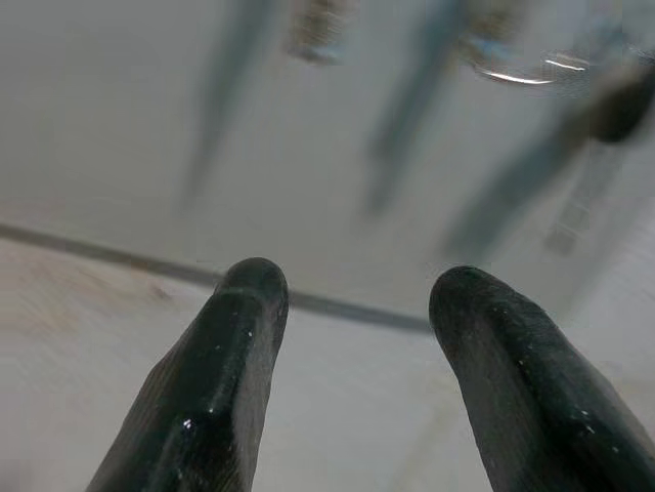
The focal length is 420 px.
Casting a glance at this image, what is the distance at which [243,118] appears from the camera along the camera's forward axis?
132 mm

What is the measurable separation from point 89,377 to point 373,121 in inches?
6.56

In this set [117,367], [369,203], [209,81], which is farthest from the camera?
[117,367]

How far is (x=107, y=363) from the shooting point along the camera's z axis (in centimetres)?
18.4

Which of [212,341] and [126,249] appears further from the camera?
[126,249]

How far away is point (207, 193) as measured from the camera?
145mm

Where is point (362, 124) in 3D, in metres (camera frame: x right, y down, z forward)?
(0.011, -0.040, 0.136)

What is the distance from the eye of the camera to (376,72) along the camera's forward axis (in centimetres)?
12.7

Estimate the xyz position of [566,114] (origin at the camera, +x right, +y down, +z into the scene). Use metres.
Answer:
(0.080, -0.045, 0.140)

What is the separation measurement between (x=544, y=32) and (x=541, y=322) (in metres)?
0.098

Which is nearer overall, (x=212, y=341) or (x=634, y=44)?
(x=212, y=341)

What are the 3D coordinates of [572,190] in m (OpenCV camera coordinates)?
(0.092, -0.022, 0.157)

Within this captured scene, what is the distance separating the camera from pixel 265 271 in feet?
0.310

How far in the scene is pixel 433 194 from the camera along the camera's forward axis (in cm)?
15.3

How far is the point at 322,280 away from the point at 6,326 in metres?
0.132

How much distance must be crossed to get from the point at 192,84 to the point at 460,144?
9.0 cm

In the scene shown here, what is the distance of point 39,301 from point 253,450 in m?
0.141

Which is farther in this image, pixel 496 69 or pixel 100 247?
pixel 100 247

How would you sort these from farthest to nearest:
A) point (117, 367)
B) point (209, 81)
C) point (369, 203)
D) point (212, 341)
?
point (117, 367), point (369, 203), point (209, 81), point (212, 341)

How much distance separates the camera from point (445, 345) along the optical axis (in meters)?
0.096

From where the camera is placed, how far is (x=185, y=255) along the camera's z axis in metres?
0.159

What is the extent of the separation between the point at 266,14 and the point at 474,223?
10.3 cm

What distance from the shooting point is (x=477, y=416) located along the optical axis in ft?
0.257
